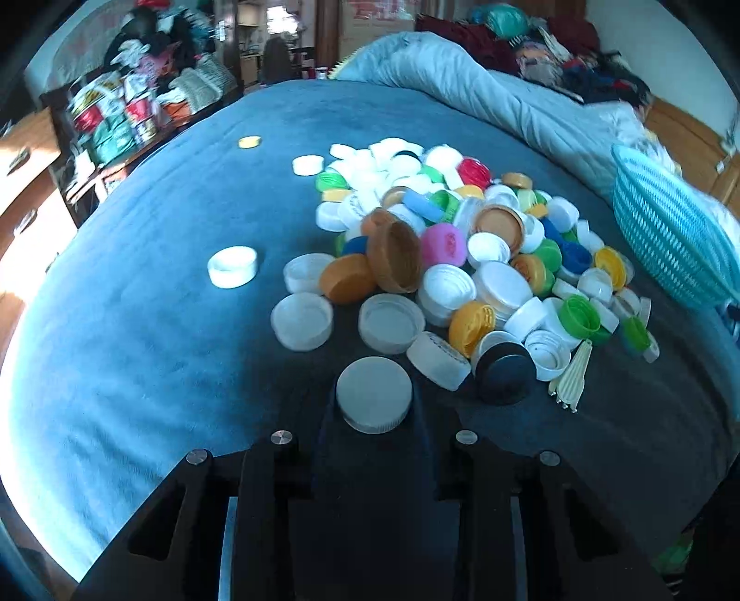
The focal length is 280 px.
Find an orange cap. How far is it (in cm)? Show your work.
Position in the image: (346, 279)
Endpoints: (320, 290), (371, 270)
Size in the image = √((371 − 320)² + (290 − 270)²) = 55 px
Real size ≈ 2.8 cm
Depth = focal length × real size ÷ size in the image = 280 × 2.8 ÷ 55 = 14.3 cm
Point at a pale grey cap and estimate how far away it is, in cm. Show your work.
Position in the image: (374, 393)
Endpoints: (374, 356), (374, 434)
Size in the image = 434 − 356 = 78 px
Real size ≈ 3.2 cm
Depth = focal length × real size ÷ size in the image = 280 × 3.2 ÷ 78 = 11.5 cm
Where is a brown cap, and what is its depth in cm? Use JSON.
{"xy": [399, 256], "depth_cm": 14.3}
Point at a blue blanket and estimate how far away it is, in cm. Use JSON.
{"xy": [138, 324], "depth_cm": 14.0}
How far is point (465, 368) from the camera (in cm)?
12.7
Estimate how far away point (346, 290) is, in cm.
14.4
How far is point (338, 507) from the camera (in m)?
0.09
